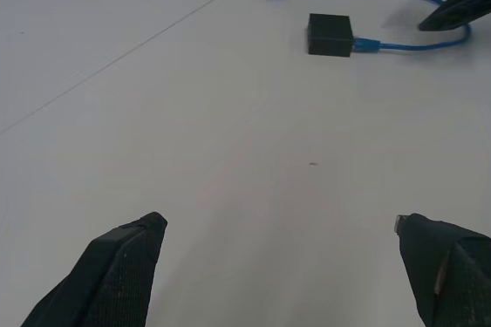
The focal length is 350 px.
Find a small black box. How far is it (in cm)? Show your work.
Position in the image: (330, 33)
Edge pixels: (307, 33), (353, 36)
Size in pixels = sqrt((353 - 307)^2 + (36 - 33)^2) = 46 px
Actual size: about 4.4 cm
Distance = focal length * actual size / size in pixels = 350 * 4.4 / 46 = 33.5 cm
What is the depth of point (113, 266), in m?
0.068
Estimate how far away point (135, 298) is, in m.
0.079
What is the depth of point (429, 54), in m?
0.337
